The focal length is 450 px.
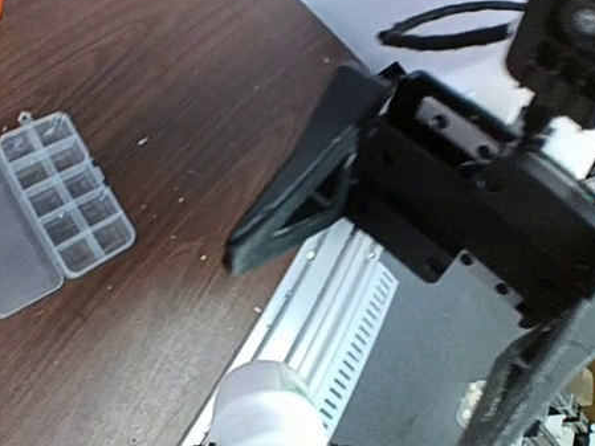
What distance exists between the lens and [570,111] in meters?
0.11

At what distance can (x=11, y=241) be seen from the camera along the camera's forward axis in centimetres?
28.5

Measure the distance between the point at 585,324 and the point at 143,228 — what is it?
1.072 ft

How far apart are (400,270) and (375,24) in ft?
1.24

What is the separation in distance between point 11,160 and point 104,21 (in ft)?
0.62

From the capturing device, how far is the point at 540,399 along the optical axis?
0.10m

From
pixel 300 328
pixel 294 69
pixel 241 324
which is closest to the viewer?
pixel 241 324

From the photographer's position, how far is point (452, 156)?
0.541 ft

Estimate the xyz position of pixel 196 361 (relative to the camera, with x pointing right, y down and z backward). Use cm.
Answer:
(-8.2, 11.4, -34.6)

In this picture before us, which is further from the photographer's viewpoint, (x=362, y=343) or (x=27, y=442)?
(x=362, y=343)

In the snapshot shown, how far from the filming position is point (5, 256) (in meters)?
0.28

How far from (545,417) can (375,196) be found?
71.4 cm

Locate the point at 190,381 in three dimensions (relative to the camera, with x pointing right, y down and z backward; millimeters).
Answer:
(-86, 128, -337)

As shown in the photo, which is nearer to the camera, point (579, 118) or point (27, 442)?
point (579, 118)

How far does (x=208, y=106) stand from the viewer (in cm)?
43.8

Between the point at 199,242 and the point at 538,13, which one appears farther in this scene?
the point at 199,242

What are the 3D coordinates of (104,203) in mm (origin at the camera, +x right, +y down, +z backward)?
(-151, -16, -326)

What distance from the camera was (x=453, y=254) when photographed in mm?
171

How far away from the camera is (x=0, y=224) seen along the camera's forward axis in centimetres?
28.4

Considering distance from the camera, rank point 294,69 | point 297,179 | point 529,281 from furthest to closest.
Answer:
point 294,69
point 529,281
point 297,179

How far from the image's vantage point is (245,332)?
0.38 meters

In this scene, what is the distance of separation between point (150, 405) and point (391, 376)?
0.27m

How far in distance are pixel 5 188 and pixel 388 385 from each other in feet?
1.38
